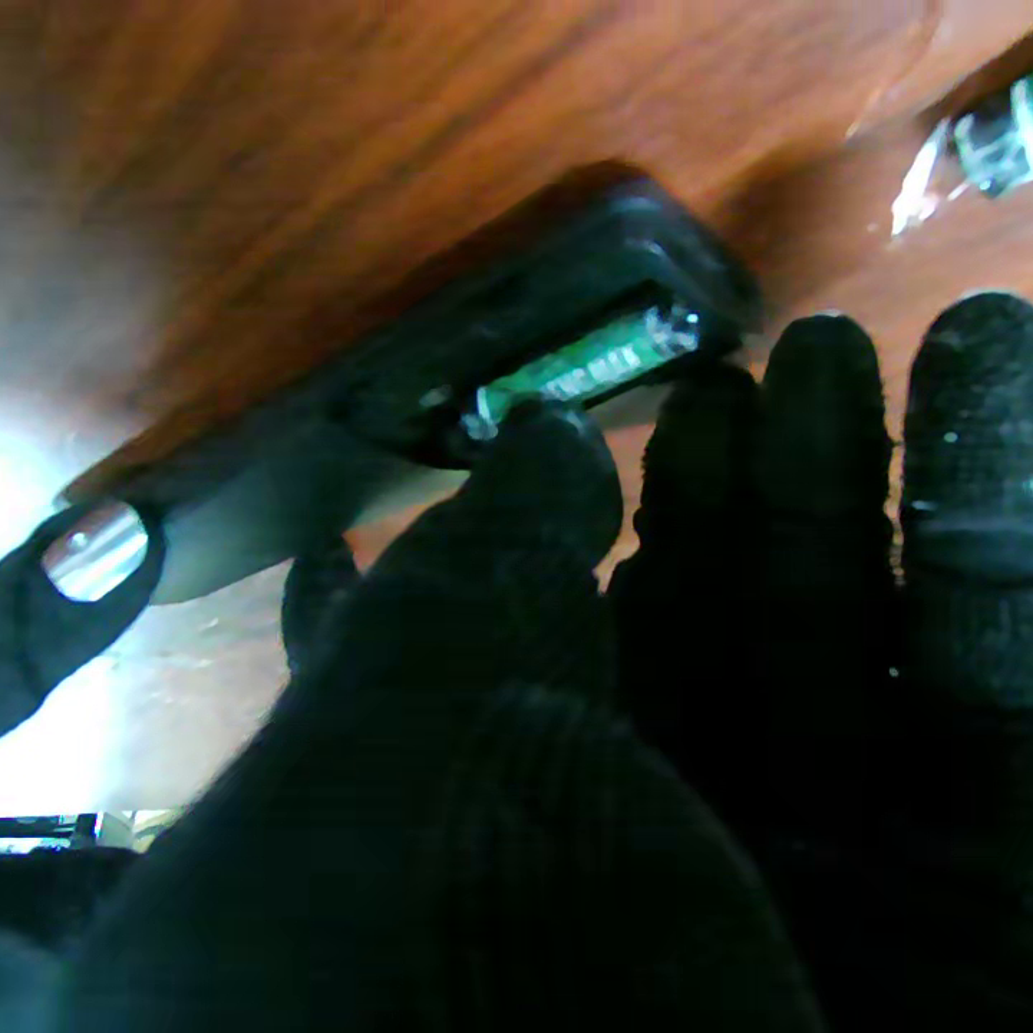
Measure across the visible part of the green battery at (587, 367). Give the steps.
Actual size ≈ 4.0 cm
Opposite edges: (465, 429), (695, 314)
Size in the image = sqrt((695 - 465)^2 + (429 - 314)^2) = 257 px
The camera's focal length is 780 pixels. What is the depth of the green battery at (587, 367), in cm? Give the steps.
Distance from the camera = focal length * actual size / size in the image = 780 * 4.0 / 257 = 12.1 cm
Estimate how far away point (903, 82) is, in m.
0.088
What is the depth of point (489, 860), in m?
0.062
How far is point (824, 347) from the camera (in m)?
0.112
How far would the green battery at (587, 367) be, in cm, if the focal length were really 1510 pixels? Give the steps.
Distance from the camera = focal length * actual size / size in the image = 1510 * 4.0 / 257 = 23.5 cm
